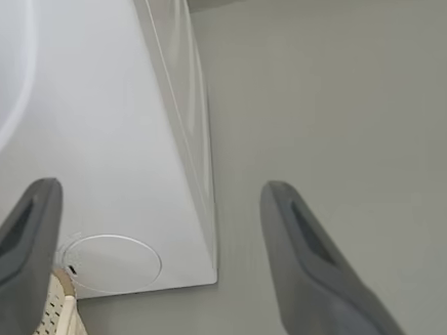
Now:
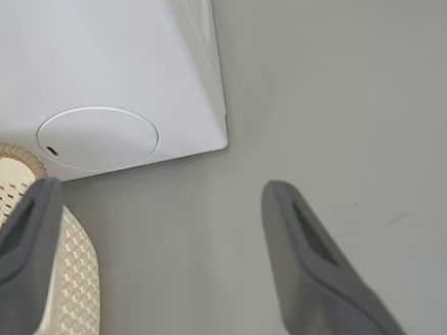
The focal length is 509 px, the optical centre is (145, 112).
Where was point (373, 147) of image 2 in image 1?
hidden
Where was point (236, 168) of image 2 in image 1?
[223, 299]
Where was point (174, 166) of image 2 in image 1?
[171, 296]
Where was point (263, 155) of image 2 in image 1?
[247, 292]
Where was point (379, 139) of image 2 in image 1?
hidden
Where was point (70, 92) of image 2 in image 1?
[96, 218]
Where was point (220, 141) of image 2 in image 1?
[212, 276]
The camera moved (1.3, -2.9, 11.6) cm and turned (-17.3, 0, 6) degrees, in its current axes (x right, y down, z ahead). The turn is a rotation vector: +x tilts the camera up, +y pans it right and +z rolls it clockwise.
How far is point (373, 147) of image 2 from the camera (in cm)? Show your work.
Match in image 1: hidden, so can't triangulate
Depth by eye ≈ 42.8 cm
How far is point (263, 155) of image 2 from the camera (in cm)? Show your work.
Match in image 1: (247, 292)
Lens distortion: small
With the camera's turn undone = (247, 292) rotated by (17.3, 0, -6) degrees = (251, 121)
Shift in y = 121 - 155 = -34 px
Pixels from centre = 121 - 112 = 9 px
Depth = (focal length · move down - pixels from centre · move ahead) / shift = (509 · (-2.9) - 9 · 11.6) / (-34) = (-1476.1 - 104.4) / (-34) = -1580.5 / (-34) = 46.5 cm
